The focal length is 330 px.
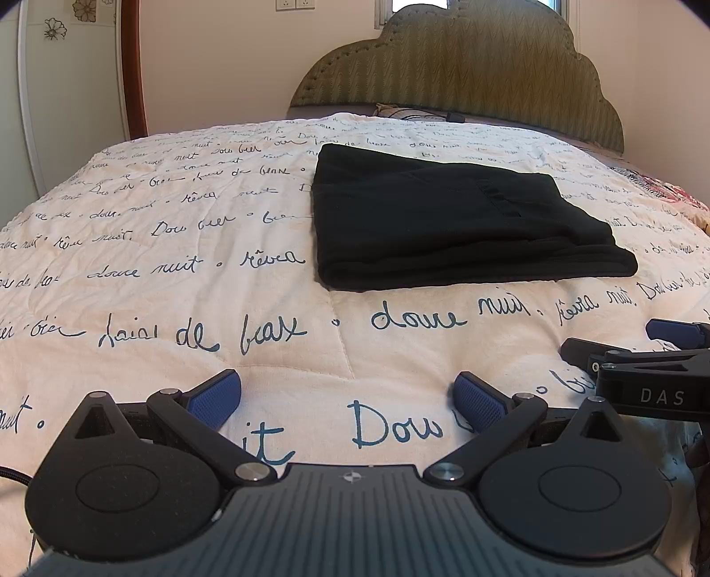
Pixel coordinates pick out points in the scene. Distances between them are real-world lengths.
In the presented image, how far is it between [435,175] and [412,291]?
0.168m

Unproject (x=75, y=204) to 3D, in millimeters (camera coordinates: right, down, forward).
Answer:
(-348, -119, 302)

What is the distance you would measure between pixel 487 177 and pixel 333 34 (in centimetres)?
135.6

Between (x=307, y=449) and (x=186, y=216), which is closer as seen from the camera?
(x=307, y=449)

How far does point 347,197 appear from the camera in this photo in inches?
10.24

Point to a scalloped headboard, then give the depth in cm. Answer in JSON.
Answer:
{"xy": [466, 71], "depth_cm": 125.9}

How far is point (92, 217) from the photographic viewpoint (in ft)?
0.917

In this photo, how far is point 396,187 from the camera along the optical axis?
0.275 meters

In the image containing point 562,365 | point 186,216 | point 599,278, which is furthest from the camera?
point 186,216

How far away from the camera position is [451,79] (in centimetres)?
128.3

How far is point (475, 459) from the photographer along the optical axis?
0.211 ft

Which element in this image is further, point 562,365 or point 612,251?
point 612,251

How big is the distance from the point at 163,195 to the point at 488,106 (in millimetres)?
1641

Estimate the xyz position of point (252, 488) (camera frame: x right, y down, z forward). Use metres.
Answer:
(-0.019, 0.037, 0.055)

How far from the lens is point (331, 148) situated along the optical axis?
1.115 ft

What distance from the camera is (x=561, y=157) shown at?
1.844ft

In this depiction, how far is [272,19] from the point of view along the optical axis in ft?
3.451

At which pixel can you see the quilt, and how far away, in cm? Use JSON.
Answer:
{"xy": [177, 266], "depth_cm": 20.6}

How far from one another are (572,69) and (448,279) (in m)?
2.054
